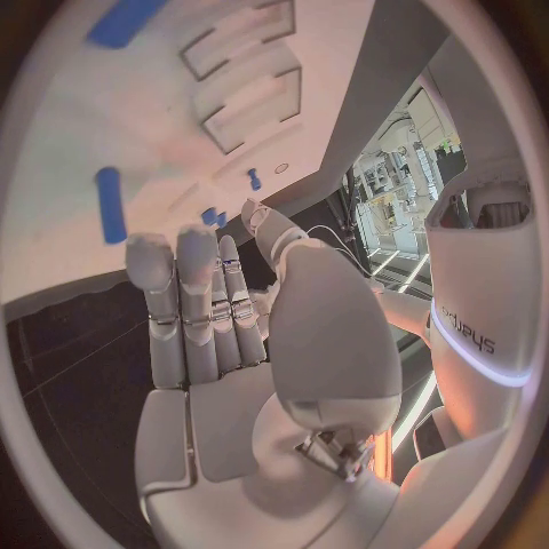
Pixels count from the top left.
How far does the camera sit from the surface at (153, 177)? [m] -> around 0.105 m
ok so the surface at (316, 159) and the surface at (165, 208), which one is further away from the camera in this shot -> the surface at (316, 159)
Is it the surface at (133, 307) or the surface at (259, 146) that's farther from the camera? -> the surface at (133, 307)
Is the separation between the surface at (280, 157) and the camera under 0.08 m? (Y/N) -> N
